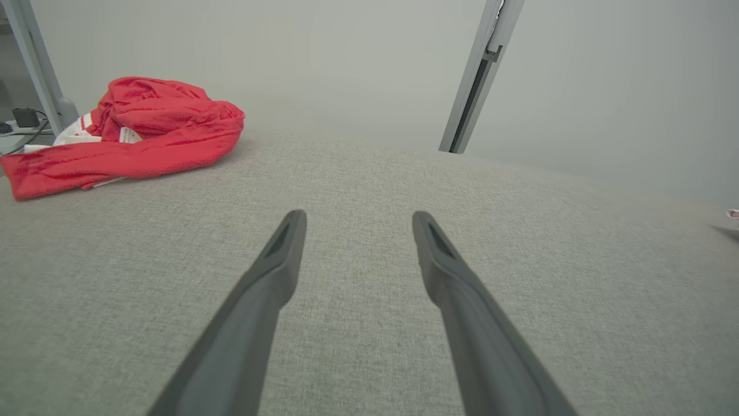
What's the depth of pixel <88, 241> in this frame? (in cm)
19.6

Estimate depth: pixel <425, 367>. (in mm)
161

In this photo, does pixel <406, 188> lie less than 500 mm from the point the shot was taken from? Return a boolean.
true

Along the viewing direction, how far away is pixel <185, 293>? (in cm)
17.5

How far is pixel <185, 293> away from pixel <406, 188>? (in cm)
21.8

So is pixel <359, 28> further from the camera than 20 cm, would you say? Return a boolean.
true

